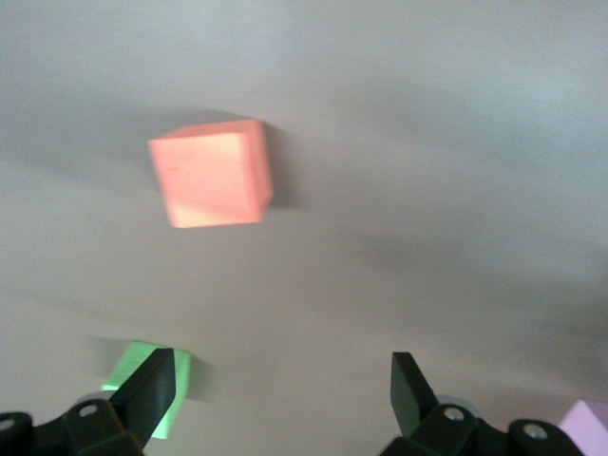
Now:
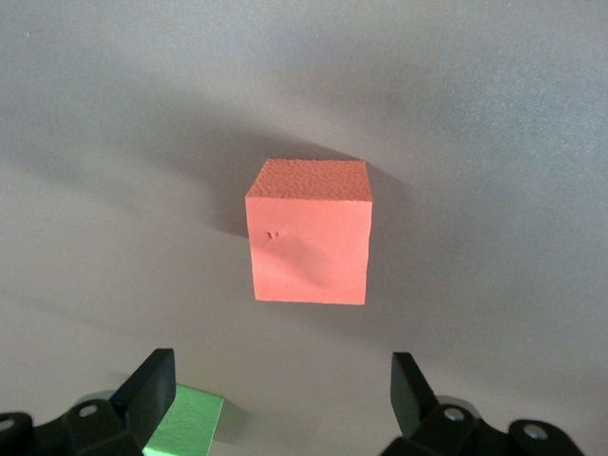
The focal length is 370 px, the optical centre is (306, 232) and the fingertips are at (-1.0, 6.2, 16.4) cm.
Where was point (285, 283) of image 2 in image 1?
[196, 209]
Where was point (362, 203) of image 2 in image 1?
[237, 135]
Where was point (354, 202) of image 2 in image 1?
[230, 135]
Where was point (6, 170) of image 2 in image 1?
out of view
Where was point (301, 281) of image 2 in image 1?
[207, 206]
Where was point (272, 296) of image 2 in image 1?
[190, 223]
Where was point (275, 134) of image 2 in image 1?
[185, 106]
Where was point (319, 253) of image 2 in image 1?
[214, 180]
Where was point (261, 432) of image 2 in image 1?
[229, 386]
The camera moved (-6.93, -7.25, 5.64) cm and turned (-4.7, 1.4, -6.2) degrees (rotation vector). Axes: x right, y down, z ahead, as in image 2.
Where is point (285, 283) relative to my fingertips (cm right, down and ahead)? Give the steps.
Match in image 1: (196, 209)
Lens distortion: small
Without the rotation = (196, 209) rotated by (4.7, -1.4, 6.2) degrees = (190, 166)
Parallax in y = 166 − 283 = -117 px
Pixels from centre = 166 − 232 = -66 px
Depth = (focal length × move down − pixels from centre × move ahead) / parallax = (370 × (-7.25) − (-66) × 5.64) / (-117) = (-2682.5 − (-372.24)) / (-117) = -2310.26 / (-117) = 19.7 cm
Right of the camera = (x − centre x) × depth / focal length = (285 − 306) × 19.7 / 370 = -1.1 cm
Down from the camera = (y − centre y) × depth / focal length = (283 − 232) × 19.7 / 370 = 2.7 cm
Offset = (right, down, depth) − fingertips = (-1.1, 2.7, 19.7) − (-1.0, 6.2, 16.4) = (-0.1, -3.5, 3.3) cm
Between the fingers? no
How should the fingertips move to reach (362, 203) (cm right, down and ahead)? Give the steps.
Match in image 1: (237, 135)
Lens distortion: small
Without the rotation = (237, 135) rotated by (4.7, -1.4, 6.2) degrees = (239, 94)
Parallax in x = 239 − 362 = -123 px
Pixels from centre = 239 − 306 = -67 px
Depth = (focal length × move right − pixels from centre × move ahead) / parallax = (370 × (-6.93) − (-67) × 5.64) / (-123) = (-2564.1 − (-377.88)) / (-123) = -2186.22 / (-123) = 17.8 cm
Right of the camera = (x − centre x) × depth / focal length = (362 − 306) × 17.8 / 370 = 2.7 cm
Down from the camera = (y − centre y) × depth / focal length = (203 − 232) × 17.8 / 370 = -1.4 cm
Offset = (right, down, depth) − fingertips = (2.7, -1.4, 17.8) − (-1.0, 6.2, 16.4) = (3.7, -7.6, 1.4) cm
Between the fingers? no
